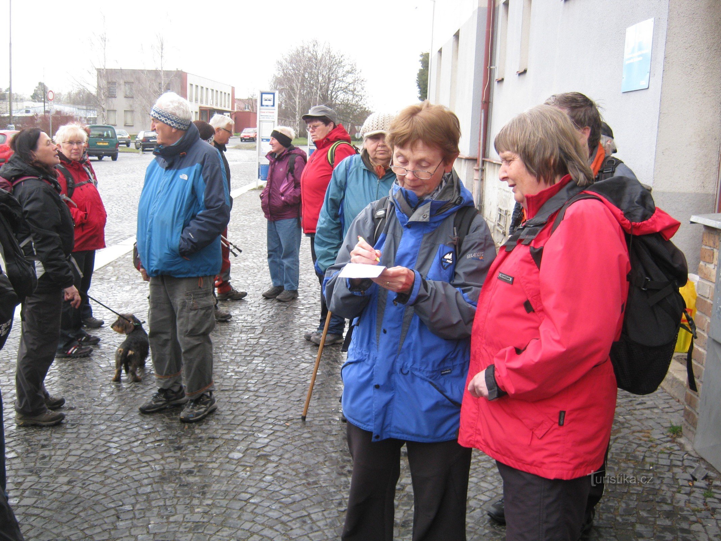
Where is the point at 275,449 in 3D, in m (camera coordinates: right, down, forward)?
(-0.52, 1.10, 3.92)

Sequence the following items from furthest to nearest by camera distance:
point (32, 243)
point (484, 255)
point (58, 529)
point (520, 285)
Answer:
point (32, 243) → point (58, 529) → point (484, 255) → point (520, 285)

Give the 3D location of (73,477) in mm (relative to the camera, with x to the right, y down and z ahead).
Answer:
(-1600, 1155, 3545)

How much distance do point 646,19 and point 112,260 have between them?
741cm

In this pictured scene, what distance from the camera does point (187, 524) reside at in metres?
3.12

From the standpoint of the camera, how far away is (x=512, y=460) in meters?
2.02

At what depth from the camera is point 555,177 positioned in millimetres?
2045

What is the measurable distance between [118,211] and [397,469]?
13241 millimetres

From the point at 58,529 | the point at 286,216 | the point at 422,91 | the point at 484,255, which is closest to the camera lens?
the point at 484,255

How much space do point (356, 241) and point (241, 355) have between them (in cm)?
342

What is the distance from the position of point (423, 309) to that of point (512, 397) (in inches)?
16.1

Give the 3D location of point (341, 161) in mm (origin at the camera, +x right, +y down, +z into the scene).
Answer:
(-139, -813, 4754)

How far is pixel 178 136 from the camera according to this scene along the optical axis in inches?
165

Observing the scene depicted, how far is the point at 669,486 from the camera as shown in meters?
3.47

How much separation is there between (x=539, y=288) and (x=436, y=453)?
0.78 metres

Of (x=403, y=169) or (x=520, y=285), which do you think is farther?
(x=403, y=169)

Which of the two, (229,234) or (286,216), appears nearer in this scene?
(286,216)

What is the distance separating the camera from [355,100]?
47781 millimetres

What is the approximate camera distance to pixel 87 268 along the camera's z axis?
5926 mm

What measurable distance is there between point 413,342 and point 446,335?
14cm

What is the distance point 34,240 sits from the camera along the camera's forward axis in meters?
4.22

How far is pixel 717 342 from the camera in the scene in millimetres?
3631

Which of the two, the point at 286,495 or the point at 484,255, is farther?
the point at 286,495
